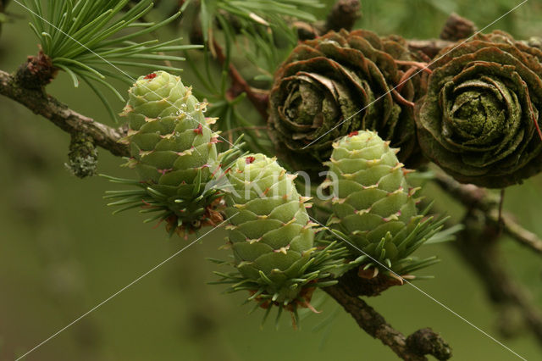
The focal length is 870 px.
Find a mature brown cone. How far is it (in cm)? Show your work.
Location: (343, 96)
Endpoints: (268, 123), (421, 72)
Span in the image = sqrt((421 - 268)^2 + (123 - 72)^2) = 161 px
Actual span: about 2.8 cm
Depth = focal length * actual span / span in the image = 870 * 2.8 / 161 = 15.1 cm
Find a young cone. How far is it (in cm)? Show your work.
Location: (273, 237)
Endpoints: (247, 156), (295, 315)
Span in the image = sqrt((295 - 247)^2 + (315 - 156)^2) = 166 px
Actual span: about 2.6 cm
Depth = focal length * actual span / span in the image = 870 * 2.6 / 166 = 13.6 cm
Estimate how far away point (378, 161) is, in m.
0.138
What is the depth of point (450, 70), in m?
0.150
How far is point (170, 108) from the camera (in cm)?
13.5
